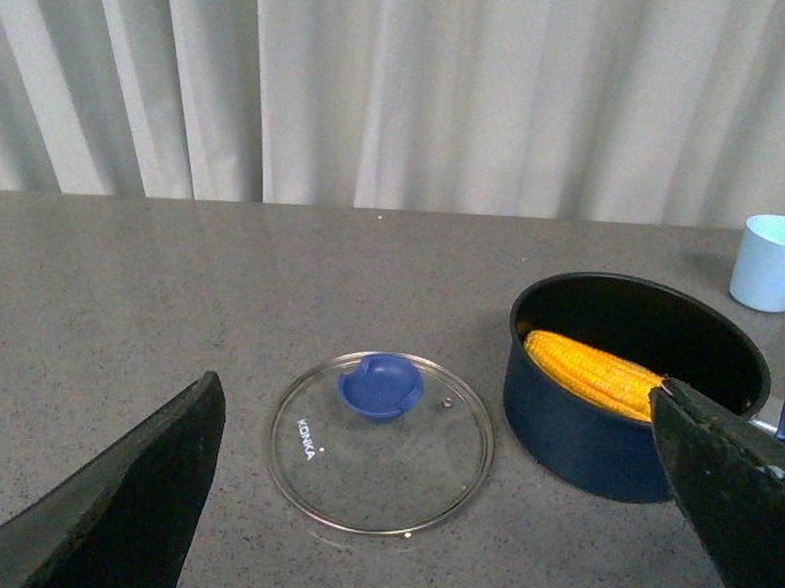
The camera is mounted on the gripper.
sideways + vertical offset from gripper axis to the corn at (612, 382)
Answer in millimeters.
Move 143 millimeters to the right and 164 millimeters down.

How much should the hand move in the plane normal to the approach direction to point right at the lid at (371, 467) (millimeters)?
In the end effector's frame, pointing the fingers straight at the lid at (371, 467) calls for a shift of 17 millimeters to the left and 232 millimeters down.

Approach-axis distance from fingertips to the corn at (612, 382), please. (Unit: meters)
The corn at (612, 382) is 0.194 meters ahead.

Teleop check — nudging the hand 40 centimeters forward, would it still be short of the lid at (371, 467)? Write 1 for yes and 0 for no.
0

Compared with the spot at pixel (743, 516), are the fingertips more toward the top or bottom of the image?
The fingertips are closer to the top edge than the spot at pixel (743, 516).

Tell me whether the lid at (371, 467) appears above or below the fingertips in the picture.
In the picture, the lid at (371, 467) is below the fingertips.

